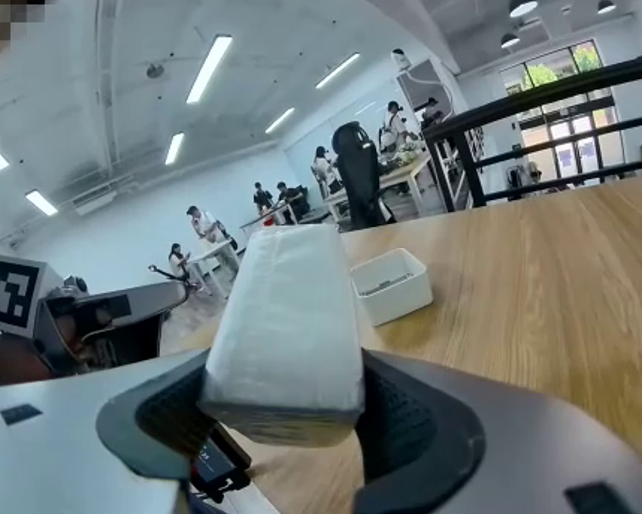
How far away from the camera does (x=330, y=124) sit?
5051mm

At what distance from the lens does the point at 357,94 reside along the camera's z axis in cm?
455.8

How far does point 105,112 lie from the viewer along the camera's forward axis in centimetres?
203.9

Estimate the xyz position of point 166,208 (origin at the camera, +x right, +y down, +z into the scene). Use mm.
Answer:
(-3655, -1146, 4520)

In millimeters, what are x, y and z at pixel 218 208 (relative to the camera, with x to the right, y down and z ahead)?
(-2487, -1190, 5064)

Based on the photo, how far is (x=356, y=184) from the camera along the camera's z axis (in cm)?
130.7

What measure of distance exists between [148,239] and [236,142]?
3335 mm

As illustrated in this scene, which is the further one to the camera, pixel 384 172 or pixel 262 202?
pixel 262 202

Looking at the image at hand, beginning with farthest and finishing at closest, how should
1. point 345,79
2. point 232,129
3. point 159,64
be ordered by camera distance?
point 232,129
point 345,79
point 159,64

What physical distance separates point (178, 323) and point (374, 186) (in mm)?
3553

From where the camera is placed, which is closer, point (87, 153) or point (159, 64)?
point (159, 64)

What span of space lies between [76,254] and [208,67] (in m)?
4.84

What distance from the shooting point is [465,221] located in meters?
0.58

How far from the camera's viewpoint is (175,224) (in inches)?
182.04

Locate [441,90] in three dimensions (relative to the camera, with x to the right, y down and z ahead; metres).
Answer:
(2.650, -3.410, 3.875)

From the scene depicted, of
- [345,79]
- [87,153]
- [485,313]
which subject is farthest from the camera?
[345,79]

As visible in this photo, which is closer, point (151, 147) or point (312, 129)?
point (151, 147)

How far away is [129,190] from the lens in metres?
4.00

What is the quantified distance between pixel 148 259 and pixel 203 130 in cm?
348.3

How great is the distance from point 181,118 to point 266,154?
235.3 centimetres

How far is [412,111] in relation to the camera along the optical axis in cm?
423.2

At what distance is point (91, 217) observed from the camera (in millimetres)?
3506

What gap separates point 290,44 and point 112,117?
3.50m
